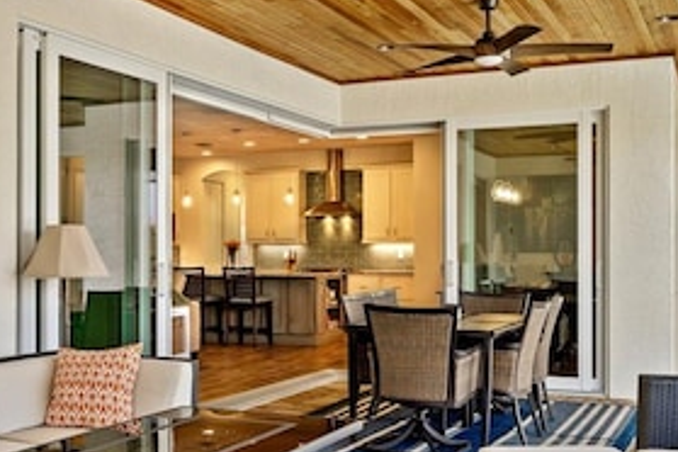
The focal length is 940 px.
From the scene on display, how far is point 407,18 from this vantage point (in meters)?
6.78

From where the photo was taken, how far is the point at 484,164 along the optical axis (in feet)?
28.9

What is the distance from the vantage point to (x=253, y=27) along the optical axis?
6.91 m

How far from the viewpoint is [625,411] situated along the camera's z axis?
756 centimetres

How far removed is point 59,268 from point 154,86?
6.43 feet

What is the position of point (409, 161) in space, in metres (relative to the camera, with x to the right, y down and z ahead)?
(0.96, -0.91, 13.68)

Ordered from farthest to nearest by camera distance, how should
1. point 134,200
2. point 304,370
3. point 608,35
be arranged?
point 304,370 → point 608,35 → point 134,200

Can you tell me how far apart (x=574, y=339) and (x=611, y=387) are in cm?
50

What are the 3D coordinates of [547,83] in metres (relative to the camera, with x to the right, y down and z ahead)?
(1.78, -1.23, 8.54)

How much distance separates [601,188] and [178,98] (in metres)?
3.85

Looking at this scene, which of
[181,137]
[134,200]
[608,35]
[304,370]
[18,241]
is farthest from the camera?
[181,137]

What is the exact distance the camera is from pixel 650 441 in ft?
12.9

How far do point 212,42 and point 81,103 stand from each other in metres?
1.70

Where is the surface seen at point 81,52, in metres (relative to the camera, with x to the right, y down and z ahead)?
(-1.51, -1.02, 5.41)

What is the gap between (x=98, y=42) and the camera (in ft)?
18.1

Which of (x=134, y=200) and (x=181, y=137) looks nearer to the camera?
(x=134, y=200)

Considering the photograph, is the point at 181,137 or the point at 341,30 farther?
the point at 181,137

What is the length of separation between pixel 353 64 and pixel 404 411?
3102mm

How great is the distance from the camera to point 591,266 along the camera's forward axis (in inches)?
335

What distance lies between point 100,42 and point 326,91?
3.67 metres

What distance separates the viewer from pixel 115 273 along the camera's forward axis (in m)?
5.81

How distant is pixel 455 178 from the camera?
877cm
